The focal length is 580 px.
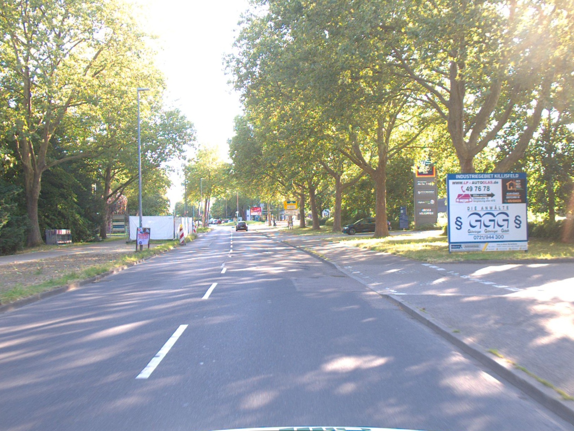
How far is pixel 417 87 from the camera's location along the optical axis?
2909cm

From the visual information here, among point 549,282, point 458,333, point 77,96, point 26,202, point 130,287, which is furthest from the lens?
point 26,202

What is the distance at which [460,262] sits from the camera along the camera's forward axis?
61.9 feet

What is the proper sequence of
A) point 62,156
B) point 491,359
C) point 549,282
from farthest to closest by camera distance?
point 62,156, point 549,282, point 491,359

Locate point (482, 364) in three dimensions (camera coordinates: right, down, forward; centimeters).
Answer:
(223, 161, 659)

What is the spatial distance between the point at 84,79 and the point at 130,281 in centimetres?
2125

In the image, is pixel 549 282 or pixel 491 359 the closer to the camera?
pixel 491 359

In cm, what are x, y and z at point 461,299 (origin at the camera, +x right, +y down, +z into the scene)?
(333, 152, 1101)

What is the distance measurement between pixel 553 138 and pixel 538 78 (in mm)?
17409

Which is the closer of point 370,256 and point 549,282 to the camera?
point 549,282

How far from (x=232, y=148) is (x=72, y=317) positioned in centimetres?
6168

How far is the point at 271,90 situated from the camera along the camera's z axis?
3950 cm

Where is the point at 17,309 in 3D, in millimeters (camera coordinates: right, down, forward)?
(-5410, 1801, 11697)

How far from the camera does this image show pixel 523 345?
22.7 feet

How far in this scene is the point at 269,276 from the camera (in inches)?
684

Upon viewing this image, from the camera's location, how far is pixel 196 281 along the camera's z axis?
15.9m

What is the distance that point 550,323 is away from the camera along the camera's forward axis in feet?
26.9

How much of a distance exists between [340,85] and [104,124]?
23632 millimetres

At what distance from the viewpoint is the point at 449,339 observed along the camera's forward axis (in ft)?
26.0

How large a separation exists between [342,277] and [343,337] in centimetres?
966

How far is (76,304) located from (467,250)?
1478 cm

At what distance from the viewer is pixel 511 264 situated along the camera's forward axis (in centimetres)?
1789
